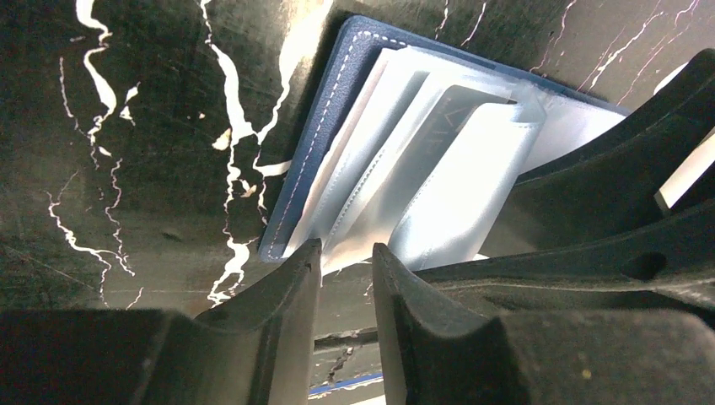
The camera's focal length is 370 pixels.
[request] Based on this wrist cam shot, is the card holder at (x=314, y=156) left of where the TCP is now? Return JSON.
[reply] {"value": true}
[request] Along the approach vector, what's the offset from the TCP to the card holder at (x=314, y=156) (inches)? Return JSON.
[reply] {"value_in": 0.5}
